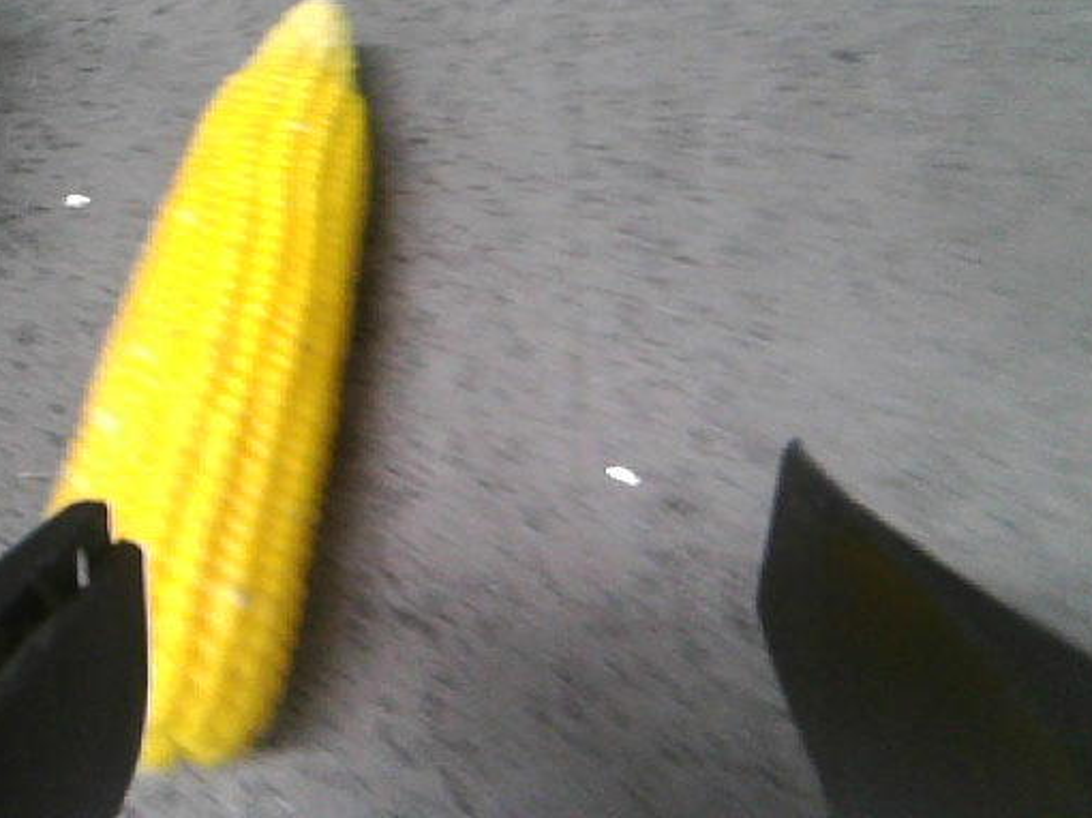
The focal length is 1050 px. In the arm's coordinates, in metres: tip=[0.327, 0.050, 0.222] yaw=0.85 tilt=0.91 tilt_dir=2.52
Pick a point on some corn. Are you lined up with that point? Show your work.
Corn: pixel (202, 442)
Spot straight below the gripper: (525, 729)
Offset right in the image ≈ -0.055 m
Offset up in the image ≈ 0.046 m
Image right, in the arm's axes = (cos(yaw), sin(yaw)) = (cos(0.85), sin(0.85)) = (0.660, 0.751)
Image up, in the arm's axes = (-sin(yaw), cos(yaw)) = (-0.751, 0.660)
Move = offset right × image right + offset up × image up = -0.055 × (0.660, 0.751) + 0.046 × (-0.751, 0.660) = (-0.071, -0.011) m
Target = tip + move = (0.327, 0.050) + (-0.071, -0.011) = (0.256, 0.039) m
Length of the move = √((-0.071)² + (-0.011)²) = 0.072 m
Lined up (within 0.02 m)? 0.072 ≥ 0.02, so no
